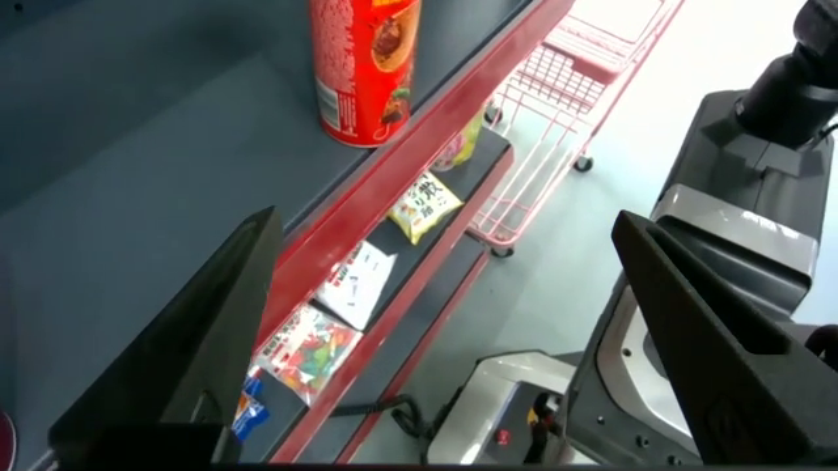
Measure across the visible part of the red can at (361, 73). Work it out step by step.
Physical size ≈ 6.2 cm
Edges: (314, 73), (411, 73)
Apparent size = 411 - 314 = 97 px
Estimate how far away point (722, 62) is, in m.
2.022
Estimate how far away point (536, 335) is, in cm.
126.3
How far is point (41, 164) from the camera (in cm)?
28.2
